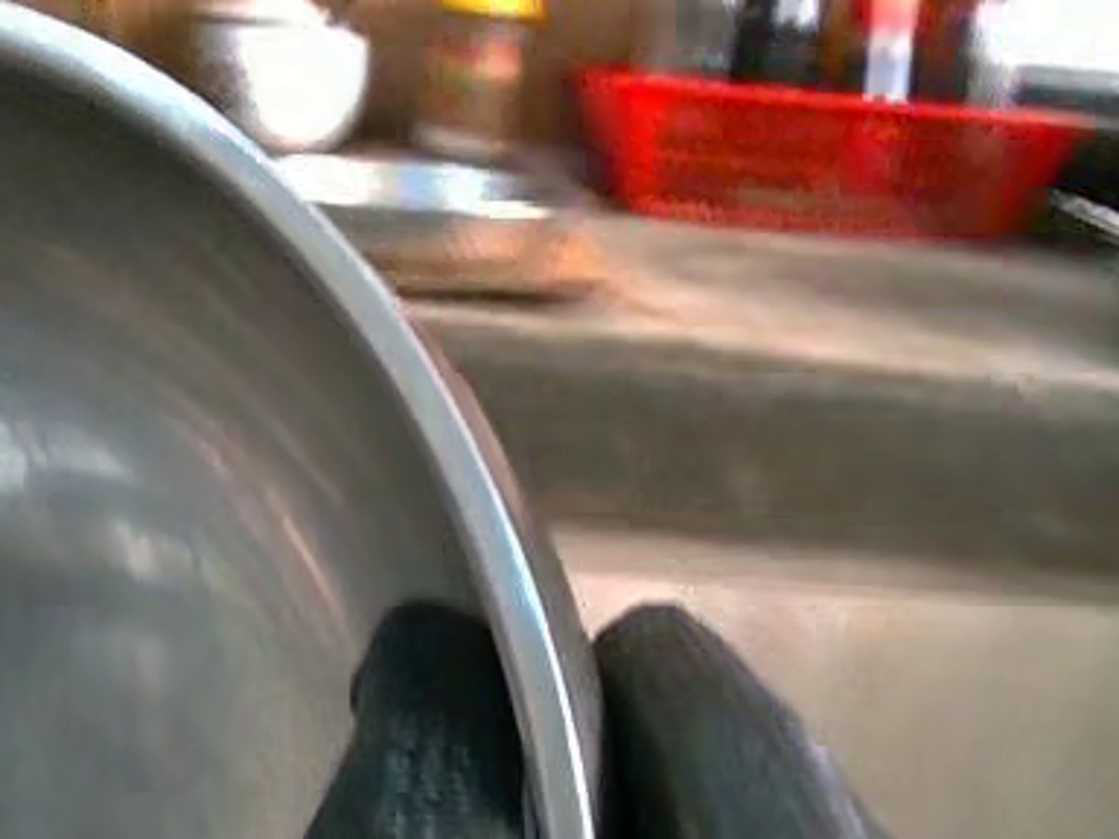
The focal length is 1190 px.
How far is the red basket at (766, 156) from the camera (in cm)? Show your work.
True size ≈ 30.4 cm
Edge pixels: (592, 139), (1048, 185)
Size in pixels = √((1048 - 592)² + (185 - 139)²) = 458 px
Depth = focal length × true size / size in pixels = 1190 × 30.4 / 458 = 79.0 cm
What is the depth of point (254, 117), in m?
0.835
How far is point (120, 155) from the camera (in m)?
0.099
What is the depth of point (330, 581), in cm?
11.2
